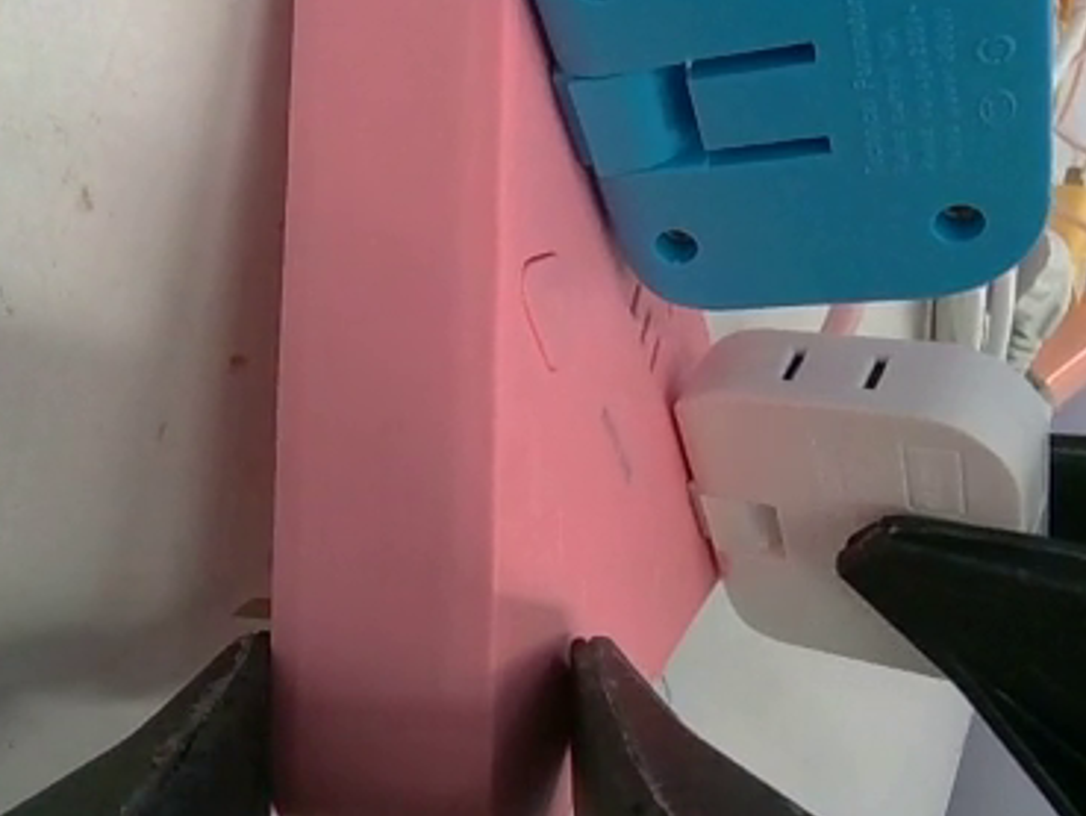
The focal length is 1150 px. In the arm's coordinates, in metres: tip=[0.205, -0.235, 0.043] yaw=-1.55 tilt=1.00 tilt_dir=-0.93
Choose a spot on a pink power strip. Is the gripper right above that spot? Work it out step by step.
Pink power strip: at (484, 487)
Spot straight below the gripper: (236, 579)
Offset right in the image ≈ -0.004 m
Offset up in the image ≈ 0.027 m
Image right, in the arm's axes = (cos(yaw), sin(yaw)) = (cos(-1.55), sin(-1.55)) = (0.021, -1.000)
Image up, in the arm's axes = (-sin(yaw), cos(yaw)) = (1.000, 0.021)
Move = offset right · image right + offset up · image up = -0.004 · (0.021, -1.000) + 0.027 · (1.000, 0.021) = (0.027, 0.005) m
New position = tip + move = (0.205, -0.235) + (0.027, 0.005) = (0.232, -0.230) m
Distance to move = √(0.027² + 0.005²) = 0.027 m
Lined up (within 0.02 m)? 0.027 ≥ 0.02, so no
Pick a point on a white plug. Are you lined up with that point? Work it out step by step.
White plug: at (816, 434)
Spot straight below the gripper: (236, 579)
Offset right in the image ≈ 0.067 m
Offset up in the image ≈ 0.018 m
Image right, in the arm's axes = (cos(yaw), sin(yaw)) = (cos(-1.55), sin(-1.55)) = (0.021, -1.000)
Image up, in the arm's axes = (-sin(yaw), cos(yaw)) = (1.000, 0.021)
Move = offset right · image right + offset up · image up = 0.067 · (0.021, -1.000) + 0.018 · (1.000, 0.021) = (0.019, -0.067) m
New position = tip + move = (0.205, -0.235) + (0.019, -0.067) = (0.224, -0.302) m
Distance to move = √(0.019² + (-0.067)²) = 0.070 m
Lined up (within 0.02 m)? 0.070 ≥ 0.02, so no
